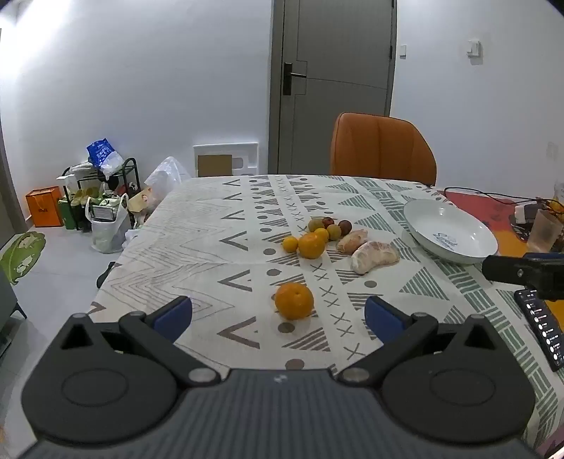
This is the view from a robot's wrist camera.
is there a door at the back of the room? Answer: yes, there is
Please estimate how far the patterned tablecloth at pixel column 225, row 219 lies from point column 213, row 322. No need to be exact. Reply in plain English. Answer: The segment joining the patterned tablecloth at pixel column 225, row 219 and point column 213, row 322 has a length of 9 inches.
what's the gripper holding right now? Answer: it isn't holding anything.
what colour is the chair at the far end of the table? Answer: the chair is brown.
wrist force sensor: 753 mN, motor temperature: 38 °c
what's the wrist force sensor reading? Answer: the wrist force sensor reads 753 mN.
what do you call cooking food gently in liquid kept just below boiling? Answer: simmering
